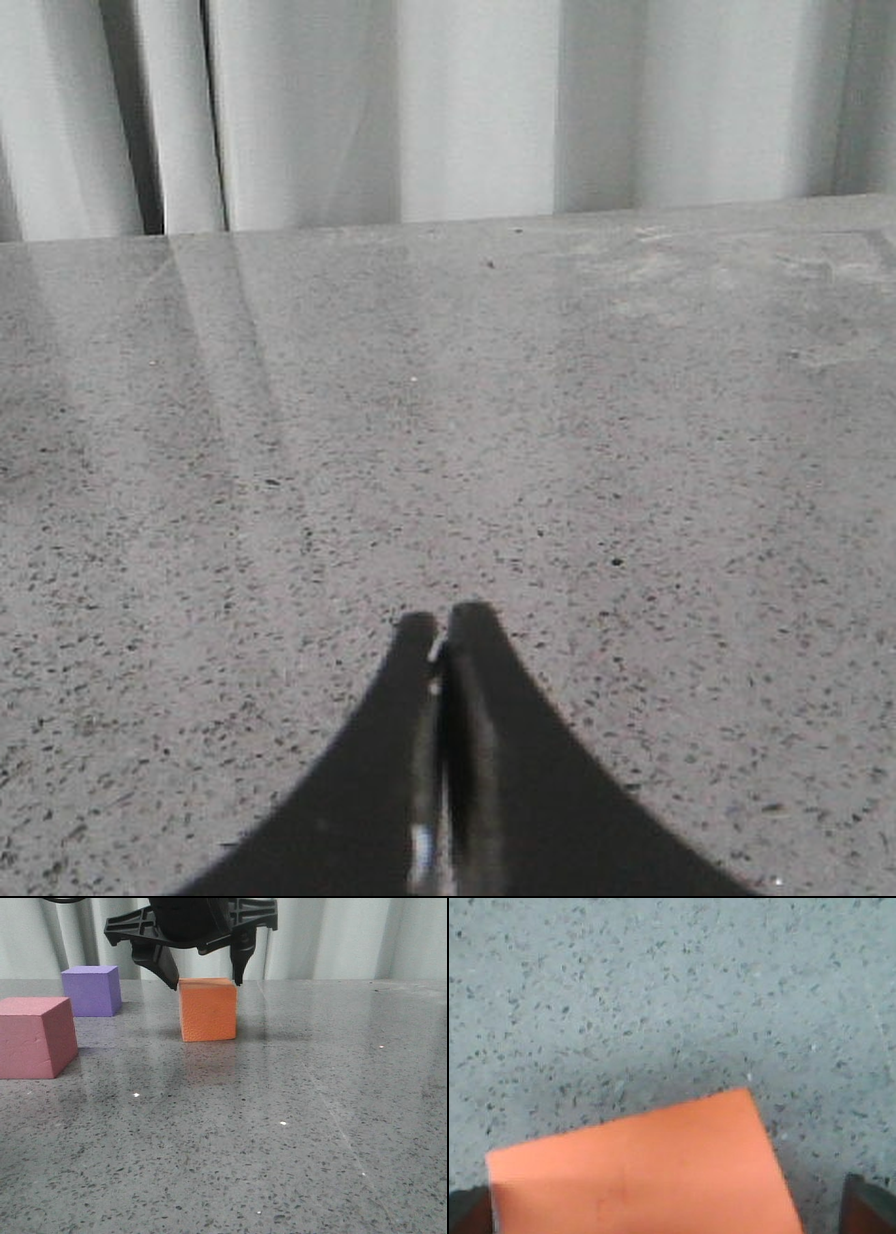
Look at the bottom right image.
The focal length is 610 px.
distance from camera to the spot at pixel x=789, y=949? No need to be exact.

9 inches

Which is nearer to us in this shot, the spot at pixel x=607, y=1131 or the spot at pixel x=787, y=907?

the spot at pixel x=607, y=1131

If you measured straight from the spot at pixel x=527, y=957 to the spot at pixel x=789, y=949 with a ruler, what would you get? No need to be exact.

4 inches

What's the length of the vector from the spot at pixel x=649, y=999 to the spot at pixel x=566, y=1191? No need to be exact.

4 inches

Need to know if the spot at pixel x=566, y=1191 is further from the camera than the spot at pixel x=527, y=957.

no

